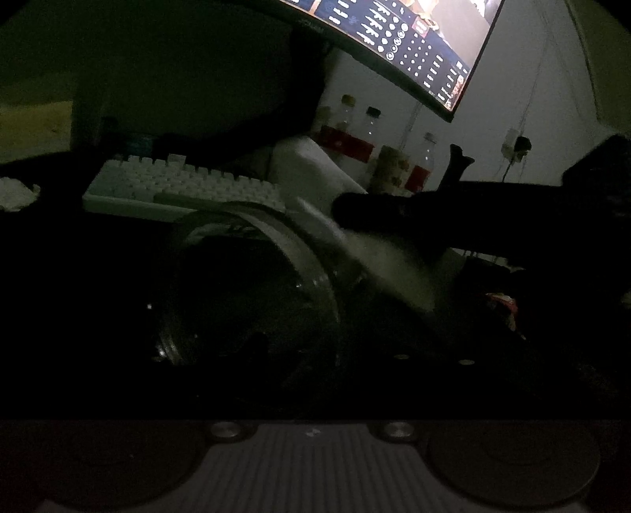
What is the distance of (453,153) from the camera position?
0.630m

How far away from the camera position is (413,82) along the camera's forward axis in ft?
1.140

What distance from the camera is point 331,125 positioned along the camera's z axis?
58.1 cm

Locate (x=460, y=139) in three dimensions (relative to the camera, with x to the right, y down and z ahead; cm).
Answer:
(46.4, -41.0, 77.9)

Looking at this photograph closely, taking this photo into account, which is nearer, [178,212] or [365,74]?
[178,212]

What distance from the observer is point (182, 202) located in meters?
0.276

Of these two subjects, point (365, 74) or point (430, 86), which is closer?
point (430, 86)

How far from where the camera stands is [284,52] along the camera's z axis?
457 mm

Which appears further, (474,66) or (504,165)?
(504,165)

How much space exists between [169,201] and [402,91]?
2.073 feet

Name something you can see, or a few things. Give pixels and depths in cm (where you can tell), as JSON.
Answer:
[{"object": "white tissue", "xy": [391, 264]}, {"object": "curved lit monitor", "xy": [414, 51], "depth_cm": 31.5}, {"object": "white keyboard", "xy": [182, 190], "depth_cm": 29.3}, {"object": "clear glass jar", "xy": [252, 284]}]

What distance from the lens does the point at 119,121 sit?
1.298 feet

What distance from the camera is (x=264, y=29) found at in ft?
1.358

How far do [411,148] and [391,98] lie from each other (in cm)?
15.7

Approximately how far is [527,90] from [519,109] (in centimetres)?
11.2

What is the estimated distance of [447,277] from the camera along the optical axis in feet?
1.585

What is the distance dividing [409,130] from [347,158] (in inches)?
9.43

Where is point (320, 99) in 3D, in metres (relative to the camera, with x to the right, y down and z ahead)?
(0.016, -0.365, 0.557)
